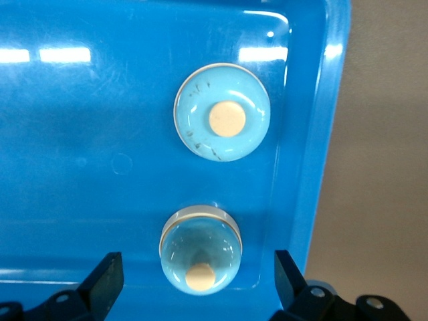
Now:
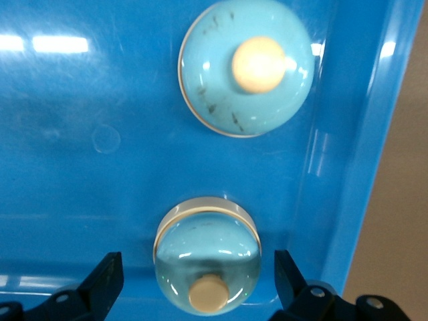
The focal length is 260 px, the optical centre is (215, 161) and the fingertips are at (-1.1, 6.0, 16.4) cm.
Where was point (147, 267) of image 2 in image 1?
[155, 260]
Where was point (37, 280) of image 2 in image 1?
[52, 272]
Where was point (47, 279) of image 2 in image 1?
[63, 272]
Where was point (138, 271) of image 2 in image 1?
[147, 263]
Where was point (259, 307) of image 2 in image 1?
[244, 291]
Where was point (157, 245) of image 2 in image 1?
[162, 243]
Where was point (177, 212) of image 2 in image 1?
[177, 217]
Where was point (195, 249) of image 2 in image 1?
[190, 245]
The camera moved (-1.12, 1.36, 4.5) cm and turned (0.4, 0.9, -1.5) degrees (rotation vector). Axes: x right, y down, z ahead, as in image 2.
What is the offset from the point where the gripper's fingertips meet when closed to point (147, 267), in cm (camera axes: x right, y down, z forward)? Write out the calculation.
In image 1: (155, 260)
Lens distortion: small
With the camera's turn undone = (155, 260) rotated by (-0.4, -0.9, 1.5) degrees = (148, 261)
Parallax in y = 261 - 267 = -6 px, too small to triangulate
Depth ≈ 16.7 cm
Right of the camera = (x - centre x) × depth / focal length = (147 - 215) × 16.7 / 260 = -4.4 cm
Down from the camera = (y - centre y) × depth / focal length = (267 - 161) × 16.7 / 260 = 6.8 cm
Offset = (right, down, depth) - fingertips = (-4.4, 6.8, 16.7) - (-1.1, 6.0, 16.4) = (-3.3, 0.8, 0.3) cm
Between the fingers? maybe
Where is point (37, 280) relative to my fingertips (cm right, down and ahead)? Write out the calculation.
In image 1: (52, 272)
Lens distortion: small
With the camera's turn undone = (52, 272) rotated by (-0.4, -0.9, 1.5) degrees = (43, 271)
Parallax in y = 271 - 280 = -9 px, too small to triangulate
Depth ≈ 16.8 cm
Right of the camera ≈ -11.7 cm
Down from the camera ≈ 7.8 cm
Offset = (right, down, depth) - fingertips = (-11.7, 7.8, 16.8) - (-1.1, 6.0, 16.4) = (-10.6, 1.8, 0.4) cm
Between the fingers? no
